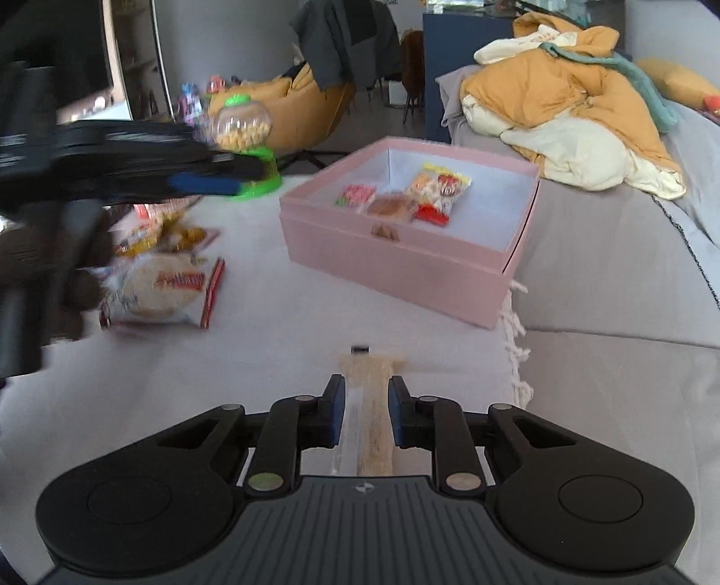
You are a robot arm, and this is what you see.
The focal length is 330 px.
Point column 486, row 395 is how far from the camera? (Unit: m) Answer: 0.197
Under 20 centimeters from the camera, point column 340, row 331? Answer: no
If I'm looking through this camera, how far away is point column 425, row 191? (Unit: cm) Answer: 35.6
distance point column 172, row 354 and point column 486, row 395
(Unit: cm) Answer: 23.6
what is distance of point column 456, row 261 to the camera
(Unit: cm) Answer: 21.3
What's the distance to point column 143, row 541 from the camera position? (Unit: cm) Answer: 3.4
